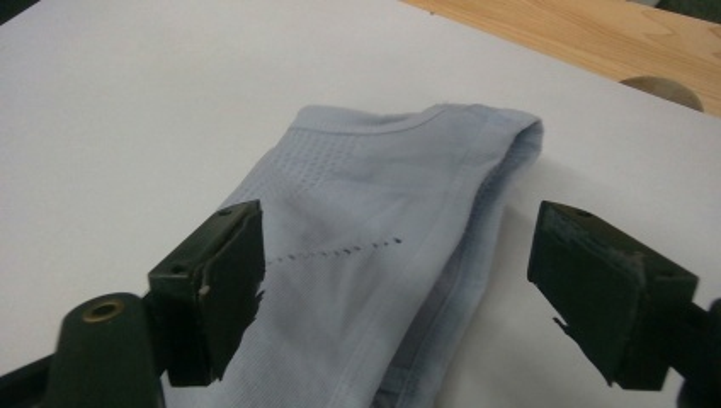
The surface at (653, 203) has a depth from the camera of 17.6 cm.
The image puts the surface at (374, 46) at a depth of 26.6 cm.
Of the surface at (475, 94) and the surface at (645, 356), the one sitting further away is the surface at (475, 94).
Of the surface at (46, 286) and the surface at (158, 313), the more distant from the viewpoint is the surface at (46, 286).
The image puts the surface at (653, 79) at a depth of 23.2 cm.
